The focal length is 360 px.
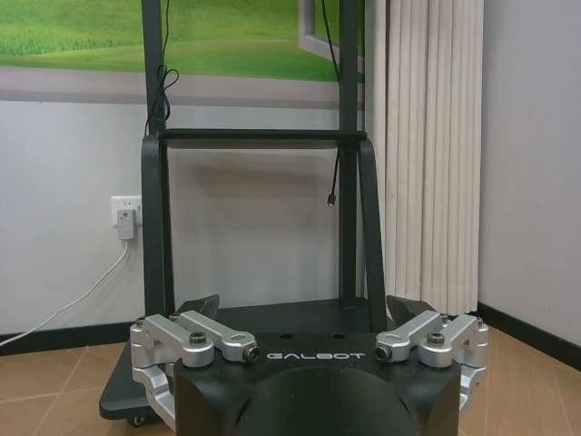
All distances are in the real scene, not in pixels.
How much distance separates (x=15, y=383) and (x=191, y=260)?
509mm

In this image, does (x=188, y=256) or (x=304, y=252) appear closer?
(x=188, y=256)

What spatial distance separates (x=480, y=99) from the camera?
109.1cm

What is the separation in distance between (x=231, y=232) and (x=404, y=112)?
626 millimetres

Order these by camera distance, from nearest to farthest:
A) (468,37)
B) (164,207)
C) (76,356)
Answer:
(164,207), (76,356), (468,37)

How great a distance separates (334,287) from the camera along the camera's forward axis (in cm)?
121.3

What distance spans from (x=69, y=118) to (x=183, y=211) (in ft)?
1.28

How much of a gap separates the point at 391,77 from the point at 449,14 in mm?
265

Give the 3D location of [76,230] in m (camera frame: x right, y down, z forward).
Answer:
(-0.590, 0.026, 0.996)

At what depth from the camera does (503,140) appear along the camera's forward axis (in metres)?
1.07

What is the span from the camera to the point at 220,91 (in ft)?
3.43

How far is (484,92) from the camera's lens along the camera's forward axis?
1.12 m

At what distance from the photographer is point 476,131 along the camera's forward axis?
1.10m

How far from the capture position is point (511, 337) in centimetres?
106.5

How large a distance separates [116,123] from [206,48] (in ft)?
1.10

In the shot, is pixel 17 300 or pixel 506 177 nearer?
pixel 17 300

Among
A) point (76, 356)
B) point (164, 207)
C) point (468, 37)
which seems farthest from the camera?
point (468, 37)

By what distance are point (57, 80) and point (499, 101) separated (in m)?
1.26

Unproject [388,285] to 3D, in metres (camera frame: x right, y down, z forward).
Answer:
(0.312, 0.196, 1.079)

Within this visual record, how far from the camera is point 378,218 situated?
0.88 m

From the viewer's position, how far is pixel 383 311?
0.87 m

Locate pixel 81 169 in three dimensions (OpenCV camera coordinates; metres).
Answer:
(-0.568, -0.143, 0.980)

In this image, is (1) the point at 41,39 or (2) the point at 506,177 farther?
(2) the point at 506,177
